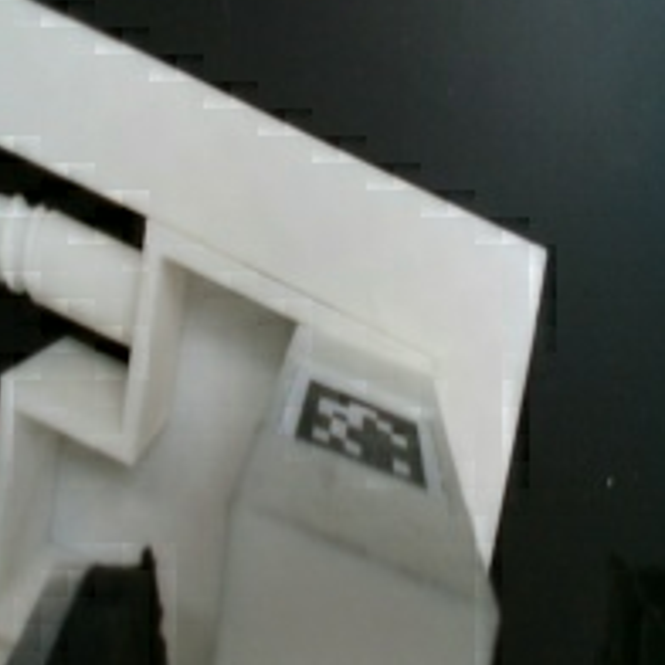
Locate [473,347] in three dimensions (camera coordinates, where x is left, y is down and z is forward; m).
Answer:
(-0.033, 0.002, 0.126)

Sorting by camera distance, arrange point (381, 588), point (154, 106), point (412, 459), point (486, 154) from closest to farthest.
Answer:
point (381, 588) → point (412, 459) → point (154, 106) → point (486, 154)

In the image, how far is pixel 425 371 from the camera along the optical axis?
0.417 ft

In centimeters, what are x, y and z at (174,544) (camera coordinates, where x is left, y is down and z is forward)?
(4.8, 3.6, 16.4)

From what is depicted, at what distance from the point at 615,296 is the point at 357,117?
8.0 centimetres

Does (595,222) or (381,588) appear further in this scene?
(595,222)

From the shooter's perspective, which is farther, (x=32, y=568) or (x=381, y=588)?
(x=32, y=568)

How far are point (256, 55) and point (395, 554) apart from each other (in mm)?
110

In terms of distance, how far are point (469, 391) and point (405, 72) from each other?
5.6 cm

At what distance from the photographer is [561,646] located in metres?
0.163

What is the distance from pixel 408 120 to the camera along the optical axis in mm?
152

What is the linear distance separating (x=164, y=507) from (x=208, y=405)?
23 mm

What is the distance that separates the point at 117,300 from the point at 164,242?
0.071 ft

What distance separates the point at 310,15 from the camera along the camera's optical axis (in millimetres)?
150

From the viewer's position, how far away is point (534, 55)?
0.486 feet

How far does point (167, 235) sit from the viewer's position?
128 millimetres

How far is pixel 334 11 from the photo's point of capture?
15.0 centimetres

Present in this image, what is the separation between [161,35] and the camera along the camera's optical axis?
0.153 metres

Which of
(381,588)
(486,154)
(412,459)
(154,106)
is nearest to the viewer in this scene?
(381,588)

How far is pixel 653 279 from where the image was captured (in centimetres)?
15.2

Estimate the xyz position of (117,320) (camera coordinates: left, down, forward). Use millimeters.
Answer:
(56, -2, 142)

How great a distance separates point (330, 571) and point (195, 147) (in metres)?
0.081

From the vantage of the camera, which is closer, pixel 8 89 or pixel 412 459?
pixel 412 459
